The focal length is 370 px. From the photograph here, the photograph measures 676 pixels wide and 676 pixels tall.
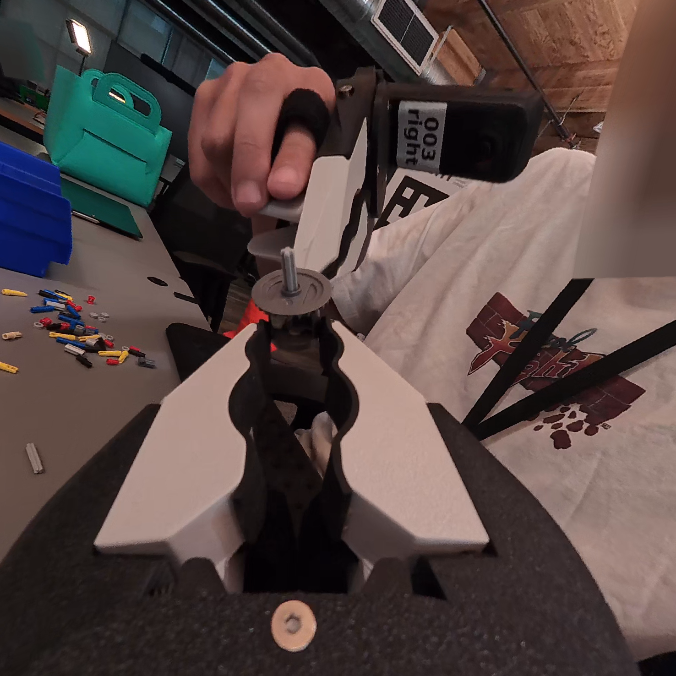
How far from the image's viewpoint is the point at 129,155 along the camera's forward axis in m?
1.16

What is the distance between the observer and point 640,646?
0.24 meters

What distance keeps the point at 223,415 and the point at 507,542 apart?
0.210 ft

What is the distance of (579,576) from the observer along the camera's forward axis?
0.06m

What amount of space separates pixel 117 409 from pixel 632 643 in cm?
39.7

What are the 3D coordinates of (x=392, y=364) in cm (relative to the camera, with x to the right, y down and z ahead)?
(5.6, 3.1, 40.2)

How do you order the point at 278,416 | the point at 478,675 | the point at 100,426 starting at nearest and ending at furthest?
1. the point at 478,675
2. the point at 100,426
3. the point at 278,416

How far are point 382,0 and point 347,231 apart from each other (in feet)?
13.51

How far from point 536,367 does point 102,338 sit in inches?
16.18

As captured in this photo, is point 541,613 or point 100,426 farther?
point 100,426

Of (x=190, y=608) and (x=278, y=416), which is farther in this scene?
(x=278, y=416)

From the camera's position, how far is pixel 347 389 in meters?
0.10

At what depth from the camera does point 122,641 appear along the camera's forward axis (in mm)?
42

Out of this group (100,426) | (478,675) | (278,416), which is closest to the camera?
(478,675)

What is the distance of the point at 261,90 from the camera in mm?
193

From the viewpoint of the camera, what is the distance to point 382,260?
0.47 meters

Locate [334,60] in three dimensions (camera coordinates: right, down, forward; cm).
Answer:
(-9.2, -339.1, 490.6)

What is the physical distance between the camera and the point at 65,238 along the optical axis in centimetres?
40.5

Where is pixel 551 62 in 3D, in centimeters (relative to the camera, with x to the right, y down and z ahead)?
(193.5, -252.0, 390.6)

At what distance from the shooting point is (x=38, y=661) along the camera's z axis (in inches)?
1.63

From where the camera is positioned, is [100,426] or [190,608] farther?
[100,426]

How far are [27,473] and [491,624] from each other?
0.827ft

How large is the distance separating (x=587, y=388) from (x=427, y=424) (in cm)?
26.4
